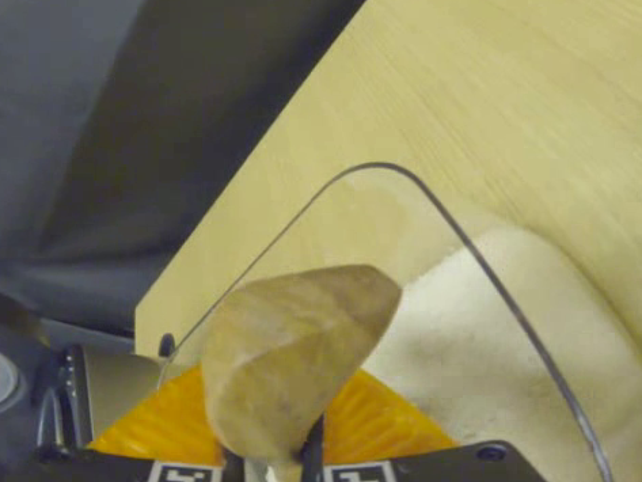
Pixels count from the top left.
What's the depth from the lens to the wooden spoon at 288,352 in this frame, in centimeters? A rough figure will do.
about 9cm
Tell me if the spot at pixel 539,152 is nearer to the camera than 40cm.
yes
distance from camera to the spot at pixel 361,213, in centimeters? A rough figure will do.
about 34cm
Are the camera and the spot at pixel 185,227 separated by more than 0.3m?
yes
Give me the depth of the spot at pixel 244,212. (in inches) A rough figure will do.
about 19in
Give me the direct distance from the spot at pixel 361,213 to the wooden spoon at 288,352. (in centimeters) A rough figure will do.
about 25cm
